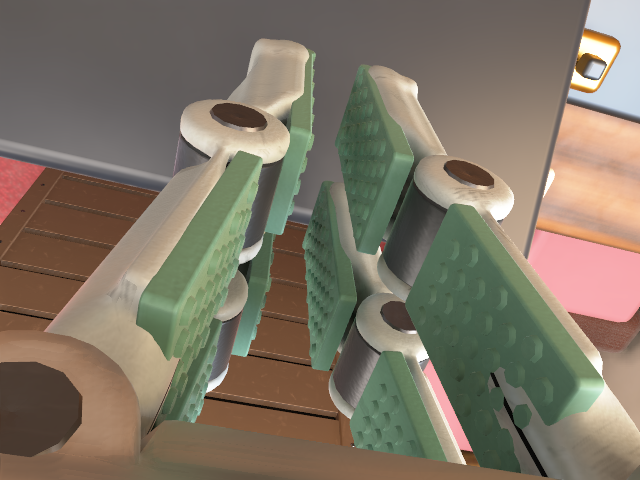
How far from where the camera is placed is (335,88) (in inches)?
7.76

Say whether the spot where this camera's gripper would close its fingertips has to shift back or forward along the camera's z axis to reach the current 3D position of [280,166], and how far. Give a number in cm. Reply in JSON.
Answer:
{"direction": "back", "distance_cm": 4.2}

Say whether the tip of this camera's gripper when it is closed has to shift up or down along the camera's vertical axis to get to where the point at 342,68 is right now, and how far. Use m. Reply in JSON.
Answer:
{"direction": "up", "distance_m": 0.047}

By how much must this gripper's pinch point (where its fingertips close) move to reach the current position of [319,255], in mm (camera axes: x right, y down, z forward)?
(2, 14, 3)

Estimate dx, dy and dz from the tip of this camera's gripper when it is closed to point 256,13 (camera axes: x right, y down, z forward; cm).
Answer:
(-1.8, -6.3, 6.2)

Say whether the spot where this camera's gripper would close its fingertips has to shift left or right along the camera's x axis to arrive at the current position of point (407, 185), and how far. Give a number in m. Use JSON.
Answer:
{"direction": "right", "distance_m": 0.018}

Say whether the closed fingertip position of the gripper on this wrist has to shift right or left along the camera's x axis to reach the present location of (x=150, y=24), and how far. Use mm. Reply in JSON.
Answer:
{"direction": "left", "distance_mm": 51}

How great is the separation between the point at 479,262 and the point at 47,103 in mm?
157

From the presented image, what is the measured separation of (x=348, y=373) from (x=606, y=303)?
143.3cm

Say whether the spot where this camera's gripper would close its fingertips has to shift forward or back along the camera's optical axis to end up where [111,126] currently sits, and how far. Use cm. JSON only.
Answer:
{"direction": "forward", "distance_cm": 5.8}

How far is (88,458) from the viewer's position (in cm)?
3.6

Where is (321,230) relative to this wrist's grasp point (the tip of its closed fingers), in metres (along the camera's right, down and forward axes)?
(0.003, 0.009, 0.005)

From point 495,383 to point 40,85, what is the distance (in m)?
0.169

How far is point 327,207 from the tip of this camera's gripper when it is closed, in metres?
0.009

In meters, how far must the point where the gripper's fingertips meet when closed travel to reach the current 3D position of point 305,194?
0.070

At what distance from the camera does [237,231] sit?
0.070 m

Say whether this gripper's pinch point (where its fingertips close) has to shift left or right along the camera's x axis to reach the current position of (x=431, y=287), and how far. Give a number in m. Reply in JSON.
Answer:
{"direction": "right", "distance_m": 0.019}

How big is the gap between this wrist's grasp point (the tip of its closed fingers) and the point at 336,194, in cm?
1.2

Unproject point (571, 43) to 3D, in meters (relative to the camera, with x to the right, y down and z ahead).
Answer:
(0.089, -0.070, 0.209)

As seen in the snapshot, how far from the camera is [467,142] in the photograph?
206mm
